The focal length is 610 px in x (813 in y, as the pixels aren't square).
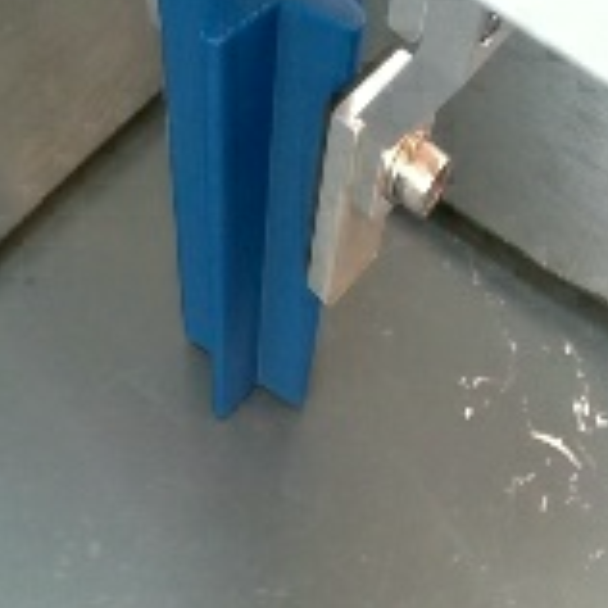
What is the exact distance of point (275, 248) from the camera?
6.09 inches

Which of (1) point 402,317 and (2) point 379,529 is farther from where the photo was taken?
(1) point 402,317

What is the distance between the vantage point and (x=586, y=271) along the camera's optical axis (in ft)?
0.67

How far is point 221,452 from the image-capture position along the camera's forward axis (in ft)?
0.58

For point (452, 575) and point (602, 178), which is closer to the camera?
point (452, 575)

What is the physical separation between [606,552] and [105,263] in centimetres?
16.9

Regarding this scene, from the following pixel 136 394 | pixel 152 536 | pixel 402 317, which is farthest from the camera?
pixel 402 317

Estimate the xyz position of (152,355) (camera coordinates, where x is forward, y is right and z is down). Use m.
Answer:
(0.193, -0.050, 0.013)

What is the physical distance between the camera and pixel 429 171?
11.5 centimetres

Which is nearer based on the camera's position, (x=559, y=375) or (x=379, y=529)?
(x=379, y=529)

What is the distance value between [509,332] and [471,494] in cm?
5.0

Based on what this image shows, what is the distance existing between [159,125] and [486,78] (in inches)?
5.05

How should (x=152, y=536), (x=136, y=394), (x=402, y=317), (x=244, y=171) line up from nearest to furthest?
1. (x=244, y=171)
2. (x=152, y=536)
3. (x=136, y=394)
4. (x=402, y=317)

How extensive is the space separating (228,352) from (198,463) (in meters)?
0.03

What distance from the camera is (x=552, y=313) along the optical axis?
0.21m

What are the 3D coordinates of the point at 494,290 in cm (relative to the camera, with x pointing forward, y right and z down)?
(21.8, 6.5, -0.3)

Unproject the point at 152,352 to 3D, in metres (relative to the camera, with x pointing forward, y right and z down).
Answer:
(0.194, -0.050, 0.012)

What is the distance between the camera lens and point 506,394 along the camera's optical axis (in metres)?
0.20

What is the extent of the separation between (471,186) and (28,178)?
158mm

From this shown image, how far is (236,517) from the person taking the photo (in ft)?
0.55

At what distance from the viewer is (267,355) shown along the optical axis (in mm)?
179

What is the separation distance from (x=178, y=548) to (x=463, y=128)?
0.472 ft

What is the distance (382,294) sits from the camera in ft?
0.70
